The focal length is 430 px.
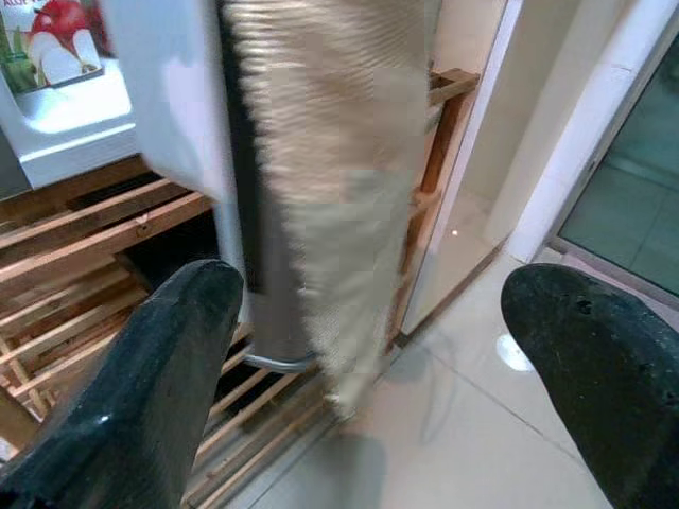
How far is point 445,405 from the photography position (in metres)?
0.883

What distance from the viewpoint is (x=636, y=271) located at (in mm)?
1210

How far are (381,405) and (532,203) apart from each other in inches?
26.19

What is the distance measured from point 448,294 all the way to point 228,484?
617 mm

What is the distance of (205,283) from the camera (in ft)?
0.278

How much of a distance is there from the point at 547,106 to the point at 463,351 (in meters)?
0.539

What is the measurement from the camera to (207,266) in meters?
0.092

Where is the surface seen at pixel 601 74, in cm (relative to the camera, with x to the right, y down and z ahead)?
(55.3, -37.1, 89.6)

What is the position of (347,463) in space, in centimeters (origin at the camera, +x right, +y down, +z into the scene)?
(1.4, 40.9, 80.9)

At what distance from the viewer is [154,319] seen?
0.069 metres

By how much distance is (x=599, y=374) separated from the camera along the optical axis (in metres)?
0.071

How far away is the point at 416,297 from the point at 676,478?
804 mm

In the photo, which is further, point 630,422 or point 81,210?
point 81,210

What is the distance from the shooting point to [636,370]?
0.063 metres

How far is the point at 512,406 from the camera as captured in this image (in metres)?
0.886

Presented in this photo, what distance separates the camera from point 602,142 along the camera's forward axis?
1.005 meters

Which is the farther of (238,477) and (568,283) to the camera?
(238,477)

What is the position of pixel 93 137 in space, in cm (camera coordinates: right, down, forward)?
(-15.6, -7.1, 26.8)

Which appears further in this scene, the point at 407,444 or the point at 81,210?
the point at 407,444

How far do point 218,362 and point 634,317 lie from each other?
0.252ft

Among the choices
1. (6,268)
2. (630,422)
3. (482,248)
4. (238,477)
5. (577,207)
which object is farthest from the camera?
(577,207)

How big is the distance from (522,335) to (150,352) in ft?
0.251

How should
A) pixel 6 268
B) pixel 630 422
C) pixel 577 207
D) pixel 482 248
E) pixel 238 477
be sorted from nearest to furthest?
pixel 630 422, pixel 6 268, pixel 238 477, pixel 482 248, pixel 577 207
